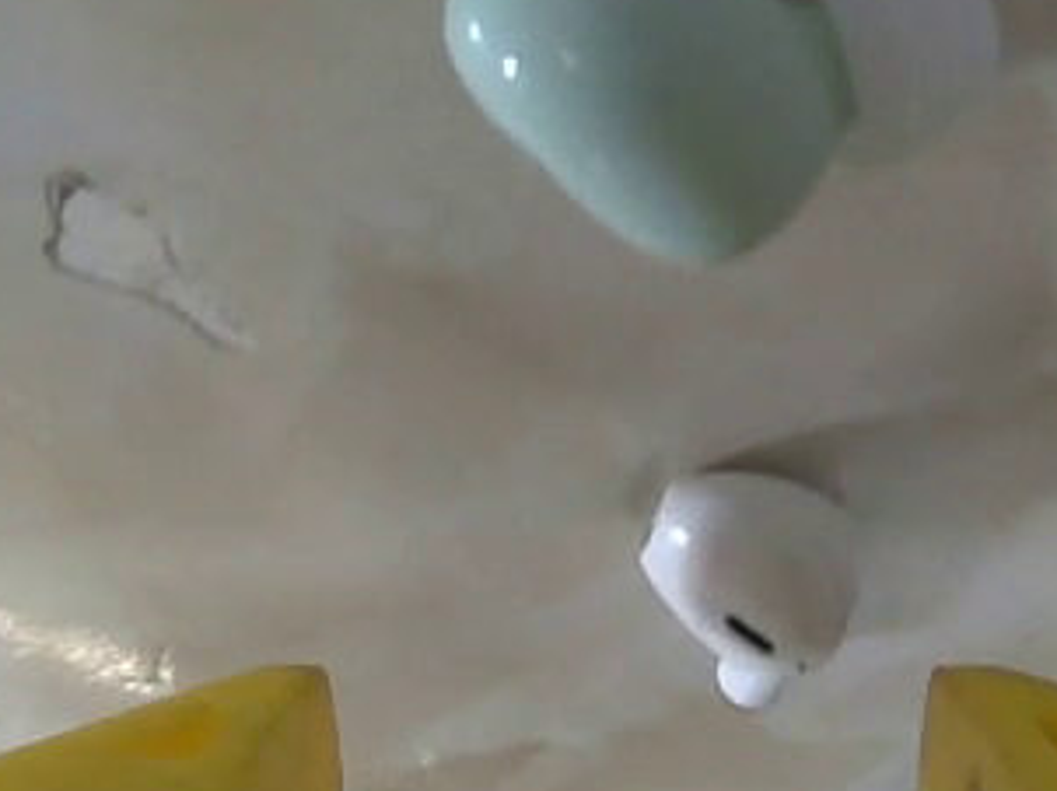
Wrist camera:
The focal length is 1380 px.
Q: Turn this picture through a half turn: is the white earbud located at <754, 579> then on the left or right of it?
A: left
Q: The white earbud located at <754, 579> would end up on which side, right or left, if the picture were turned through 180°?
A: left
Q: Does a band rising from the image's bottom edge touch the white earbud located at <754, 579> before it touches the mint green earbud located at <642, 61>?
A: yes
